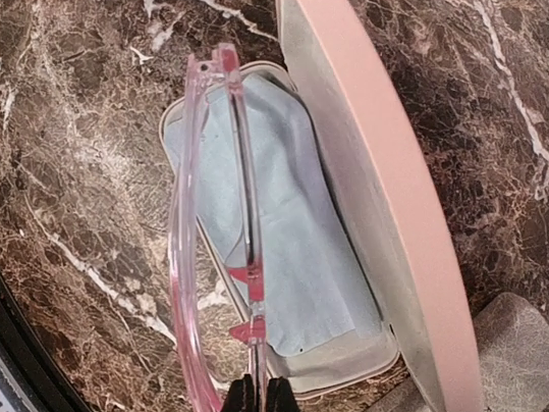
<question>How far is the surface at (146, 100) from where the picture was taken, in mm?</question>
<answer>177 mm, roughly.</answer>
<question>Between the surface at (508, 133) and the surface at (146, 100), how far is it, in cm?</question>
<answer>Around 19.8 cm, point to point.</answer>
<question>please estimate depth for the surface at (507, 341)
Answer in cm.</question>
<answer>13.0 cm, roughly.</answer>
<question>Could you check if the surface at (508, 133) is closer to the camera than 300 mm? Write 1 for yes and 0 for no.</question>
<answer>1</answer>
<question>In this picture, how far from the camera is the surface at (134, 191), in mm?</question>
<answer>The depth is 180 mm.</answer>
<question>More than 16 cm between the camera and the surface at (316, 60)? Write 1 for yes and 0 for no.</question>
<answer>0</answer>
